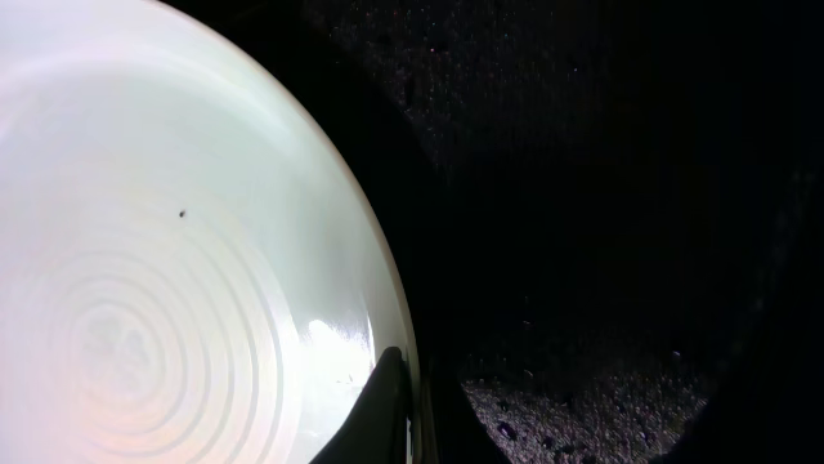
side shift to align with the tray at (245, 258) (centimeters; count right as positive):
-4
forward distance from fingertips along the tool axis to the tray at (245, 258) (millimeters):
24
